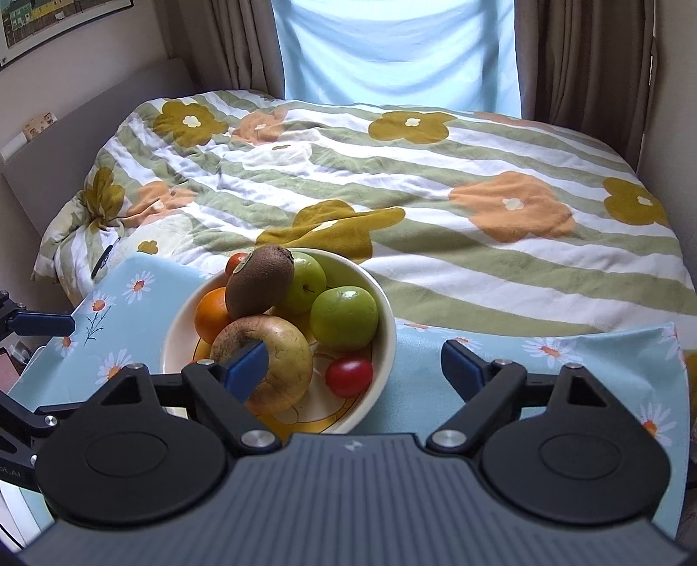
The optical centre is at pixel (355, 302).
Could you estimate the x, y, z coordinates of the green apple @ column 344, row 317 relative to the camera? I'd like them in mm, and the axes are x right, y down, z forward.
Answer: (-5, 35, 231)
What is the position of the kiwi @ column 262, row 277 expressed in the camera frame? Axes: x right, y down, z forward. Answer in mm.
Answer: (-62, 7, 220)
